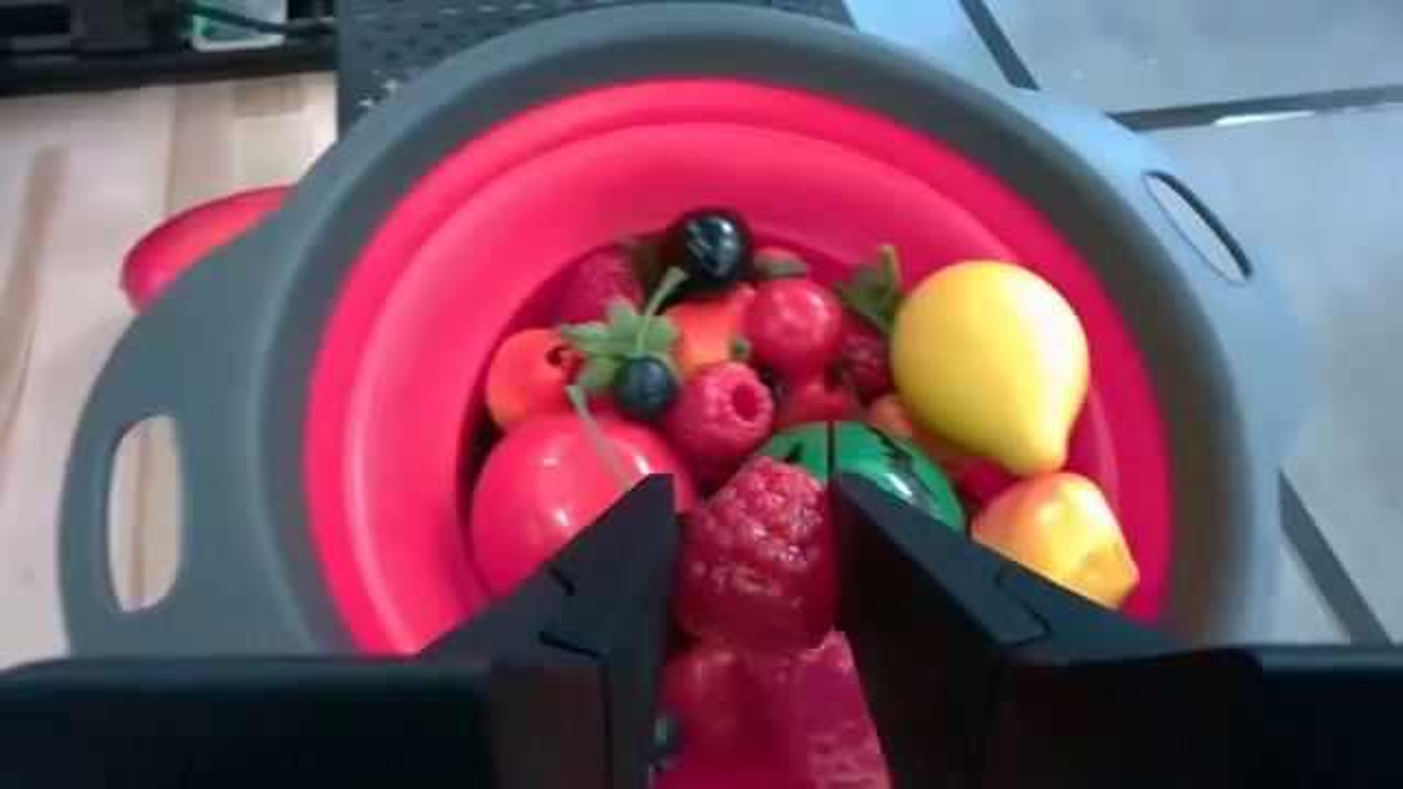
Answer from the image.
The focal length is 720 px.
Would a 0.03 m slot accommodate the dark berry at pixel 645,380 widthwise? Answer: Yep
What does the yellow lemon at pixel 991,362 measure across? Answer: 0.043 m
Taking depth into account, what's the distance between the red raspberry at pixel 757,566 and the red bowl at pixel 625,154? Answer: 0.135 m
